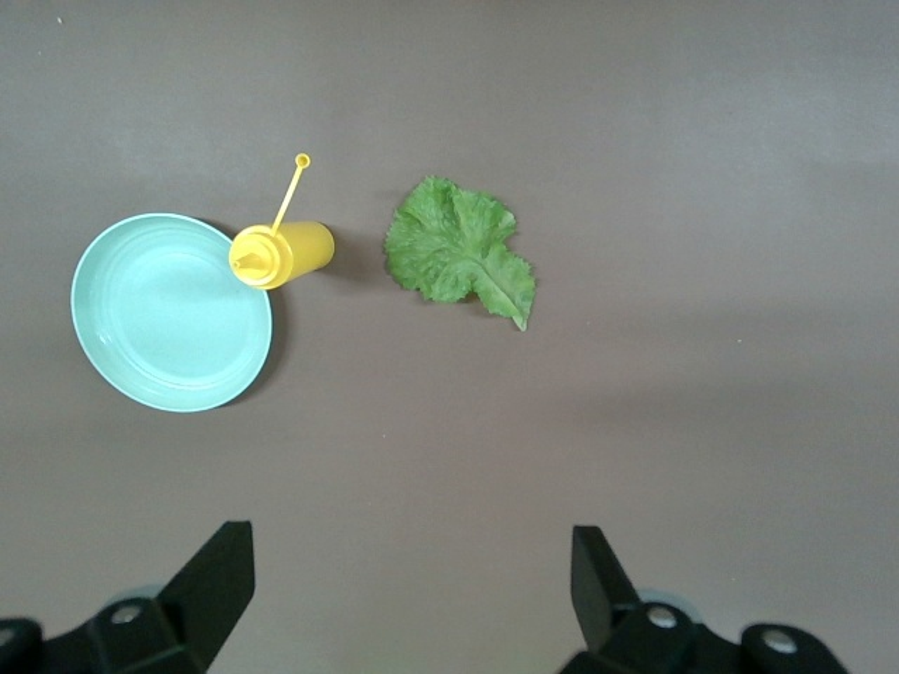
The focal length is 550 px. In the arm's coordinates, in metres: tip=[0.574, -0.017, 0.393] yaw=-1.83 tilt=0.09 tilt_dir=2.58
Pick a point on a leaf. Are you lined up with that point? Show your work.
Leaf: pixel (444, 246)
Where the gripper would land: (448, 319)
Gap right in the image ≈ -0.003 m
Gap up in the image ≈ 0.074 m
Image right, in the arm's axes = (cos(yaw), sin(yaw)) = (cos(-1.83), sin(-1.83)) = (-0.256, -0.967)
Image up, in the arm's axes = (-sin(yaw), cos(yaw)) = (0.967, -0.256)
Move = gap right × image right + gap up × image up = -0.003 × (-0.256, -0.967) + 0.074 × (0.967, -0.256) = (0.072, -0.016) m
New position = tip + move = (0.574, -0.017) + (0.072, -0.016) = (0.646, -0.033) m
Distance to move = √(0.072² + (-0.016)²) = 0.074 m
Lined up (within 0.02 m)? 0.074 ≥ 0.02, so no
